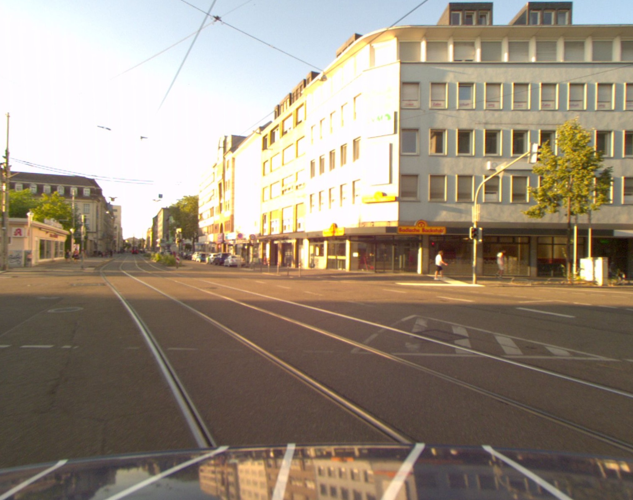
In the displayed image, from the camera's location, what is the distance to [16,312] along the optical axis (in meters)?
9.49

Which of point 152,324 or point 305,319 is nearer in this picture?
point 152,324

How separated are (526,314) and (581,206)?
14792 millimetres

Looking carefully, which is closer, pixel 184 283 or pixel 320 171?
pixel 184 283

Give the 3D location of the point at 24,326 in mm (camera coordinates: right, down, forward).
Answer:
(-6426, 1662, 7912)

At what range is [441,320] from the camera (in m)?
9.56

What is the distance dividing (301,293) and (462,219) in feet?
50.2

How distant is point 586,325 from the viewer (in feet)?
32.1

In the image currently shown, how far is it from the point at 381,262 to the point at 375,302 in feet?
68.1

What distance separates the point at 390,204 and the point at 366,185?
7.41 ft

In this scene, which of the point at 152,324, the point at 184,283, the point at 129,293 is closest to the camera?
the point at 152,324

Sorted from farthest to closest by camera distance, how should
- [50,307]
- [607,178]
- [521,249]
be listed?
1. [521,249]
2. [607,178]
3. [50,307]

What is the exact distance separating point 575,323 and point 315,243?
95.6 feet

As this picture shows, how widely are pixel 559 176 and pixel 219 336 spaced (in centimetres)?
2293

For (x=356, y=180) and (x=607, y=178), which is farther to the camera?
(x=356, y=180)

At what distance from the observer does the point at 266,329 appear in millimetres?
7927

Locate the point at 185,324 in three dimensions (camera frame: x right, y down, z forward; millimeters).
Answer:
(-3007, 1686, 8474)

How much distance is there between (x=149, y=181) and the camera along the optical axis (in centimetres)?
2847

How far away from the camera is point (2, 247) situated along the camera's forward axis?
24455mm

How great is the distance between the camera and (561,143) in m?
22.9

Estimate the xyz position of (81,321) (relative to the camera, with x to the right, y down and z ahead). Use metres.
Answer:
(-5.36, 1.63, 8.31)

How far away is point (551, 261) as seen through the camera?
29.4 m

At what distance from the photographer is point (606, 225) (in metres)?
26.3
